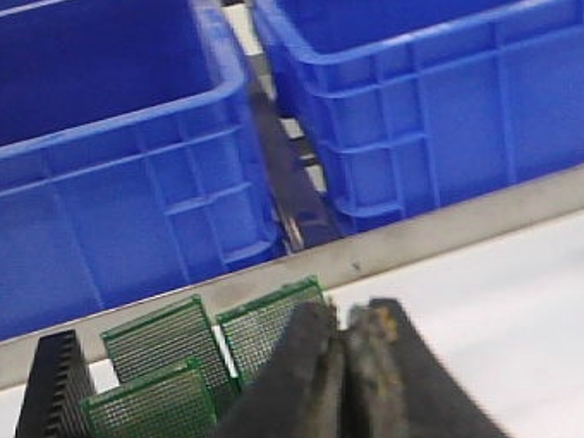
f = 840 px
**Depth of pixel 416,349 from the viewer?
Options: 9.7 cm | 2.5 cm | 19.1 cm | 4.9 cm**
9.7 cm

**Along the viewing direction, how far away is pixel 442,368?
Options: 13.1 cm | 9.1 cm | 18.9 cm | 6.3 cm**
9.1 cm

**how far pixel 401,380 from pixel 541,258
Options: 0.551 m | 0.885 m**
0.551 m

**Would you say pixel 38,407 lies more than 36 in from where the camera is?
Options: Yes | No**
No

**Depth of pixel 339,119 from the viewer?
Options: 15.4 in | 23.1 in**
23.1 in

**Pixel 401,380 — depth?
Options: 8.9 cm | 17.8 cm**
8.9 cm

